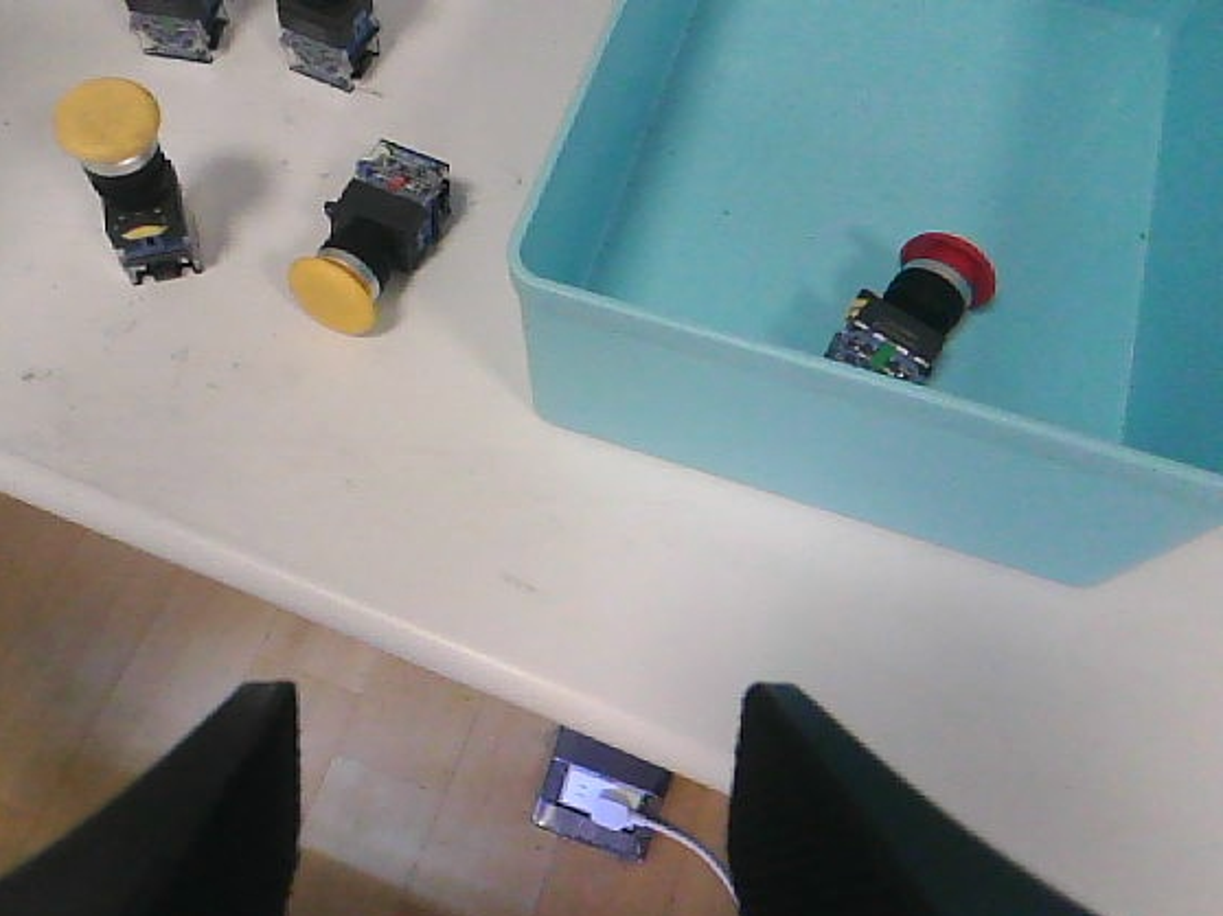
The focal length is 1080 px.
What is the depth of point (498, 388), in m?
0.432
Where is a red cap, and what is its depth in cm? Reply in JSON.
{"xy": [952, 250], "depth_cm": 41.5}
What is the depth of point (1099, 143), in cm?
48.3
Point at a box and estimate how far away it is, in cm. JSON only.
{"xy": [748, 163], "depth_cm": 47.7}
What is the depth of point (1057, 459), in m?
0.318
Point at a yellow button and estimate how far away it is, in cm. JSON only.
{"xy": [110, 115], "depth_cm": 39.6}
